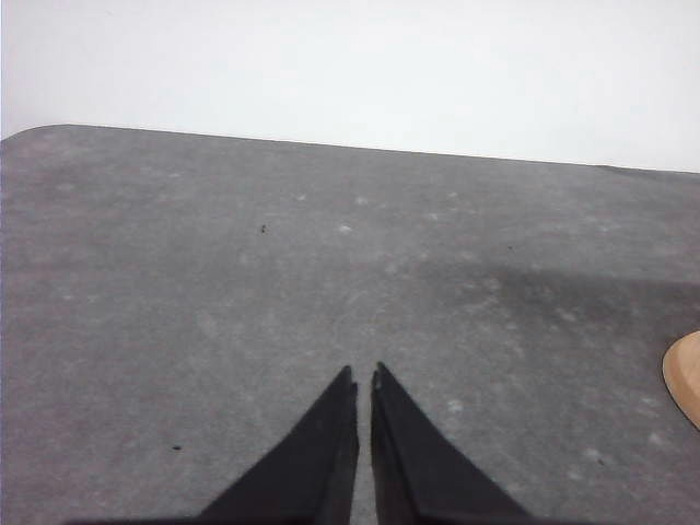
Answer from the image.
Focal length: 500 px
From this vantage point, how far off is pixel (364,118), in cm?
69.5
Could you estimate how far pixel (672,366) is from the camera, in cm?
33.2
Along the viewing direction, how far away is pixel (349,181), in cm?
60.3
